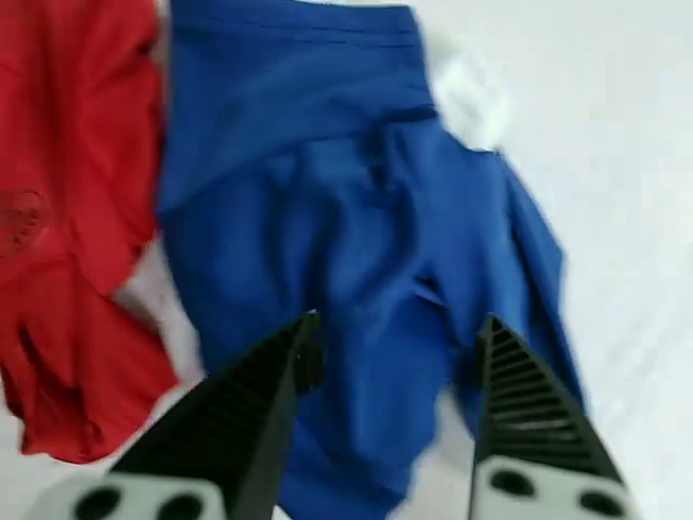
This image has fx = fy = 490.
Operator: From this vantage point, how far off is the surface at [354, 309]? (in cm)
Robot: Estimated at 19.6 cm.
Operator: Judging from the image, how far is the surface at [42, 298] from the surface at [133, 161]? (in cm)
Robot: Just about 8.0 cm.
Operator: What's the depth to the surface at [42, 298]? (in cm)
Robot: Estimated at 23.1 cm.
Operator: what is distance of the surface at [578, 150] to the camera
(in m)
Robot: That's 0.219 m.
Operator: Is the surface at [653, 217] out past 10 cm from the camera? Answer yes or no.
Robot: Yes
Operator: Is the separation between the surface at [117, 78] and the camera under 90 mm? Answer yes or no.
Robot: No
